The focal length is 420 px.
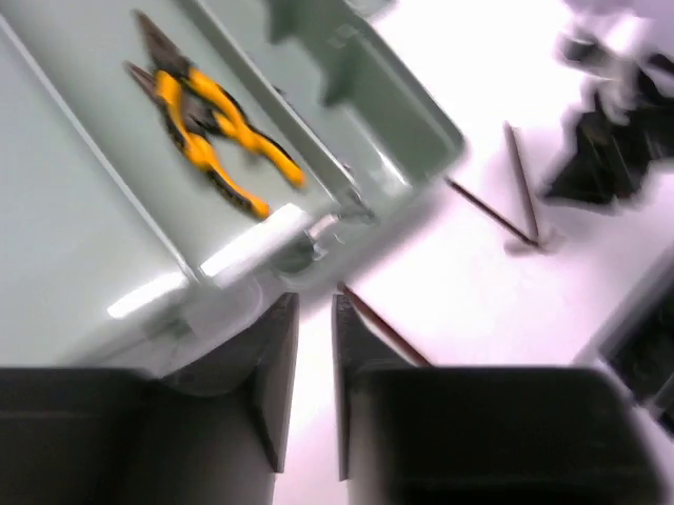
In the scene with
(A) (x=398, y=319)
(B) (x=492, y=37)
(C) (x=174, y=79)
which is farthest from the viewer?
(B) (x=492, y=37)

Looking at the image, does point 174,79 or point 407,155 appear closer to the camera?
point 174,79

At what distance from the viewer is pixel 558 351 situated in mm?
453

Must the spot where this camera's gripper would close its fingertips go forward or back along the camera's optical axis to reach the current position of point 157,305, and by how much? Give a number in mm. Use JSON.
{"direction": "forward", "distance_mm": 77}

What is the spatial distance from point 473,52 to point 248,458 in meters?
0.575

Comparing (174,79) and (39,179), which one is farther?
(174,79)

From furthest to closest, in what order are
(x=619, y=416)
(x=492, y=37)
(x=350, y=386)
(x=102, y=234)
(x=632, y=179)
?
1. (x=492, y=37)
2. (x=632, y=179)
3. (x=102, y=234)
4. (x=350, y=386)
5. (x=619, y=416)

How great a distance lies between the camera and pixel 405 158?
45.9 cm

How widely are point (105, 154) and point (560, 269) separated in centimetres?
47.4

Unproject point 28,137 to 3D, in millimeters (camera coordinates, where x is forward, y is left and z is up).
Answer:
(240, 176, 70)

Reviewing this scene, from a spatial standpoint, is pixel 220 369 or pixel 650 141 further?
pixel 650 141

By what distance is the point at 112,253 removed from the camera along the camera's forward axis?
232 mm

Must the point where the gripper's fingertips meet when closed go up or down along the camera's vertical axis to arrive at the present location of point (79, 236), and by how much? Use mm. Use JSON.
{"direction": "up", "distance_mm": 28}

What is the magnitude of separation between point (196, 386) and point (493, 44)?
59.5 cm

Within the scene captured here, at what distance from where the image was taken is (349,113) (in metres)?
0.480

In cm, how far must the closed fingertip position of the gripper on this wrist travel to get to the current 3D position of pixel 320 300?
28.5

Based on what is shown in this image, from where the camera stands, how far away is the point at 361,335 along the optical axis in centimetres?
10.2

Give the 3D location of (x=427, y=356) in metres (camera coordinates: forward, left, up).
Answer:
(0.432, -0.102, -0.104)

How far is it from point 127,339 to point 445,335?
1.087 feet

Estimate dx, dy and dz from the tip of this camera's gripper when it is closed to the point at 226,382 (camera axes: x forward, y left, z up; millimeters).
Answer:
(-79, 12, -5)

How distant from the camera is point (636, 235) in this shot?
49.6cm

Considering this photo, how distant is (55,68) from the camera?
0.309 meters

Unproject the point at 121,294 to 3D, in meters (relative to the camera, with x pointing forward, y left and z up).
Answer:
(0.228, 0.115, -0.021)

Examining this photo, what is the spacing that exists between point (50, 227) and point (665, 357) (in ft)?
1.953

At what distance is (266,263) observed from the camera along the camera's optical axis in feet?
0.945

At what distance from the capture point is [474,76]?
20.27 inches

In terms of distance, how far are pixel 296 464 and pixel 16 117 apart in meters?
0.358
